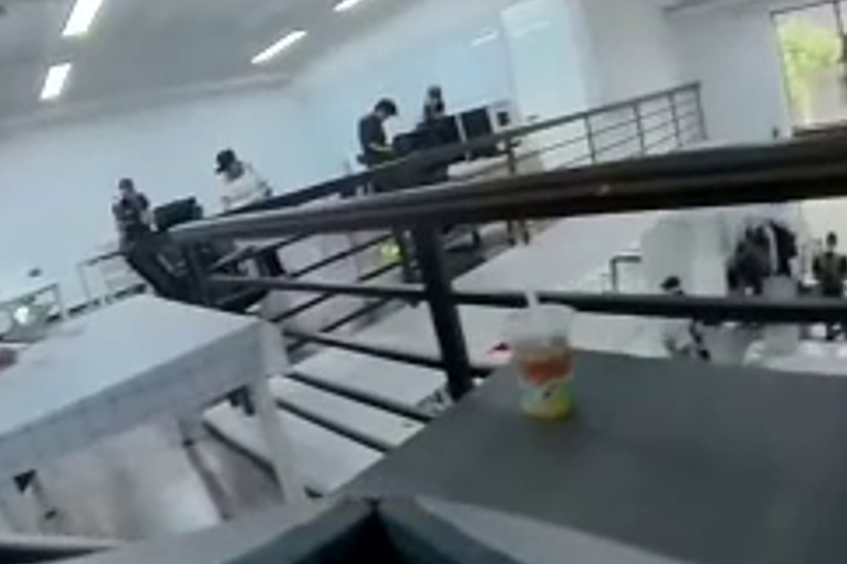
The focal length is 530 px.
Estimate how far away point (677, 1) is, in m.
5.68
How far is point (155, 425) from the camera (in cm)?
258.9
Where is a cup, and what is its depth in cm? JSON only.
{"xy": [537, 334], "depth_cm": 63.0}
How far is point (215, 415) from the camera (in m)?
2.40
